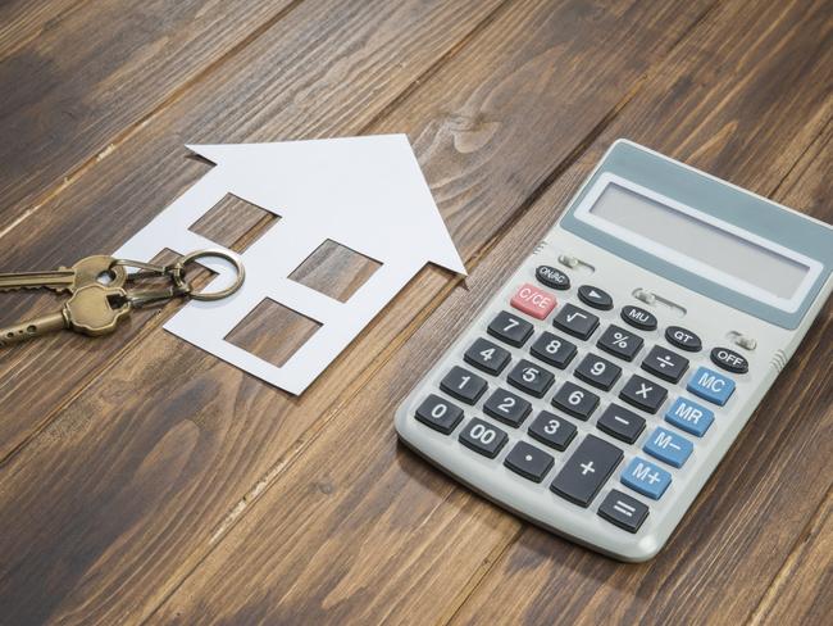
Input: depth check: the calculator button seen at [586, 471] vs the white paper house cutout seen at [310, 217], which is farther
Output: the white paper house cutout
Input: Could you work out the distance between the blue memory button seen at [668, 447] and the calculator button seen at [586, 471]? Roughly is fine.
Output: 3 centimeters
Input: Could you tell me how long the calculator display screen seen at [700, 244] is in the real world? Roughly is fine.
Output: 7 centimeters
